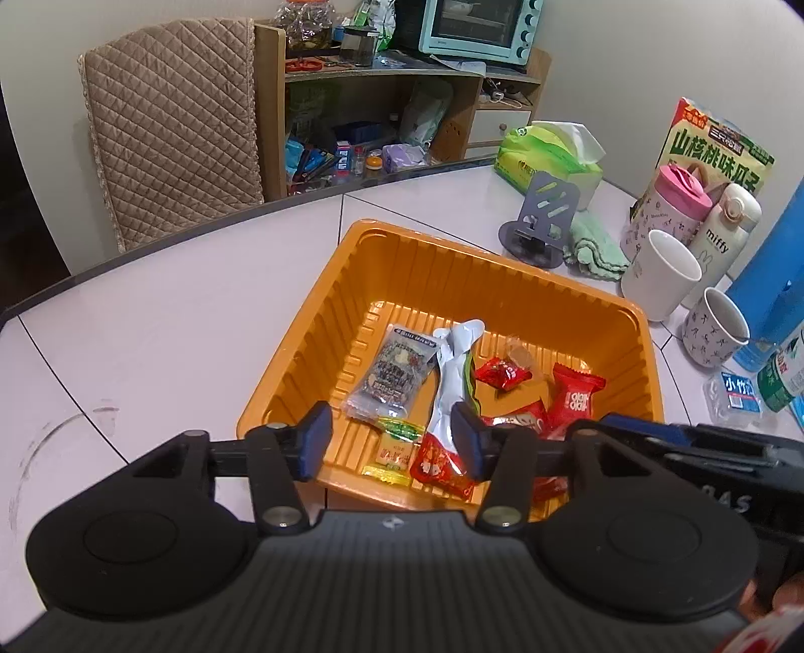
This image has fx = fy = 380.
1. depth of the red packet at pixel (575, 397)
Answer in metres. A rough figure will do.
~0.27 meters
2. depth of the green cloth
Answer in metres. A rough figure will do.
~0.40 meters
3. depth of the patterned cup
Answer in metres. A rough figure will do.
~0.31 meters
4. depth of the tissue pack
Answer in metres. A rough figure will do.
~0.46 meters
5. depth of the grey-black packet at pixel (389, 374)
Answer in metres. A rough figure will do.
~0.27 meters
6. depth of the long white-and-green pouch
Answer in metres. A rough figure will do.
~0.28 meters
7. distance from camera to the orange plastic tray, in metres? A rough figure will do.
~0.32 meters
8. Work out how far the white mug is from the camera's viewpoint. Answer in metres. A rough figure will do.
~0.34 meters
